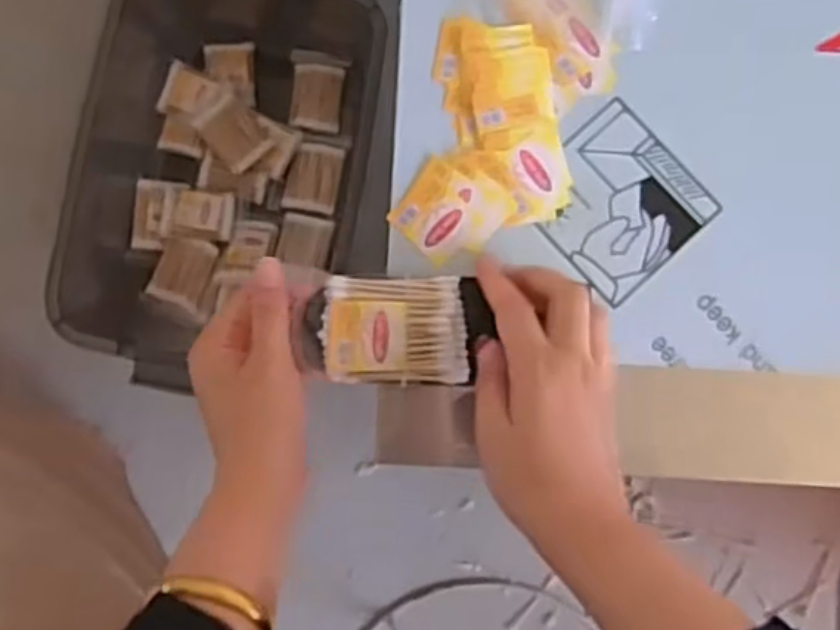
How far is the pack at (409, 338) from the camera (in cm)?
51.8
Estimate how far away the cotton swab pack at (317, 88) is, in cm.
98.9
